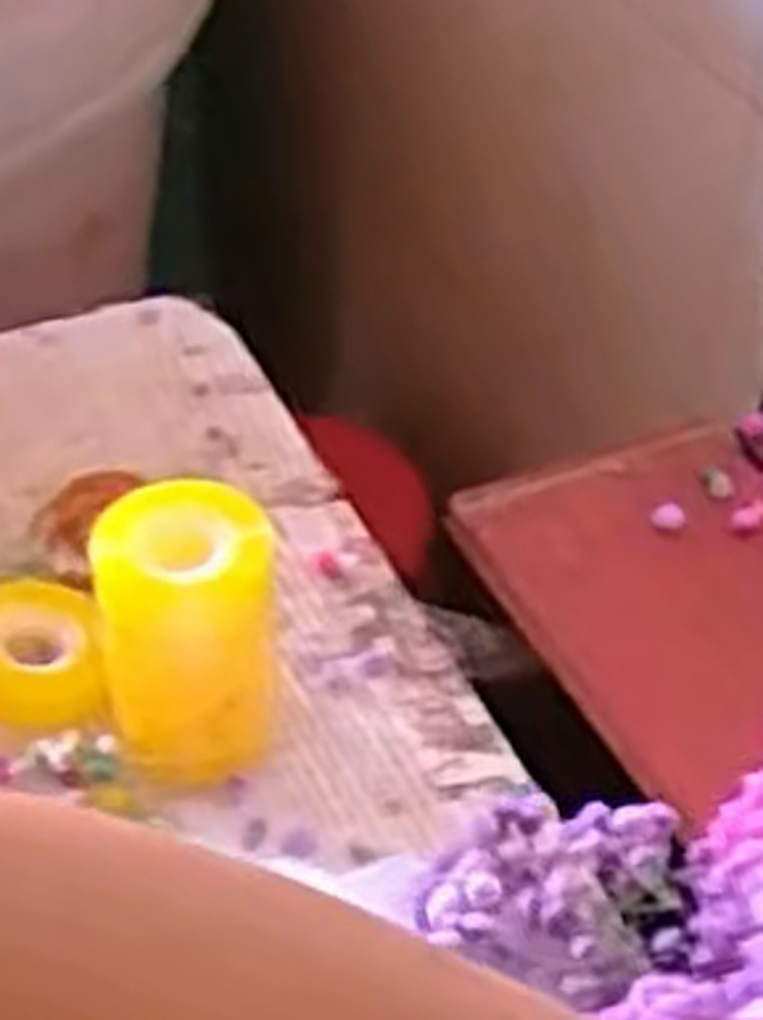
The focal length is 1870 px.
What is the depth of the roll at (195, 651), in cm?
63.8
